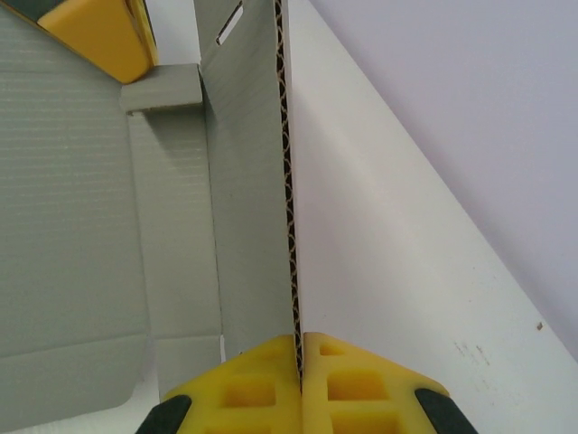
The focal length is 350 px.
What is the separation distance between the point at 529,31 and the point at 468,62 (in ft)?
0.211

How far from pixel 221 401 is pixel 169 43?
0.417m

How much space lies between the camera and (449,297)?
38.1cm

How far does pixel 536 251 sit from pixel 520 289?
55 mm

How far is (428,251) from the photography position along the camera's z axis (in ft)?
1.332

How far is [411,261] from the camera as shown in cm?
38.5

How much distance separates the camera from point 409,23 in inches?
17.62

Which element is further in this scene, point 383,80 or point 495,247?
point 383,80

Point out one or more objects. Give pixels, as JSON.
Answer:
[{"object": "paper box", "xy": [244, 181]}]

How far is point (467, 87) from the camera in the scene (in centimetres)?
40.9

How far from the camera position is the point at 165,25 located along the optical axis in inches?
15.92

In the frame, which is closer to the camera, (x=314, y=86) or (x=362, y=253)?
(x=362, y=253)

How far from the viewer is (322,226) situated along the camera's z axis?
35.7 cm

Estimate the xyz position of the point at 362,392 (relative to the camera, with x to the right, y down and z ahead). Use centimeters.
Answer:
(1.5, 3.6, 7.2)

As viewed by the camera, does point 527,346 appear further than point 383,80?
No

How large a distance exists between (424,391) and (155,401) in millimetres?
209

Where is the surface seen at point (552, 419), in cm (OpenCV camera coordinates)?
(26.5, 20.6, 35.5)

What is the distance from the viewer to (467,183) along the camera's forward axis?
1.512ft
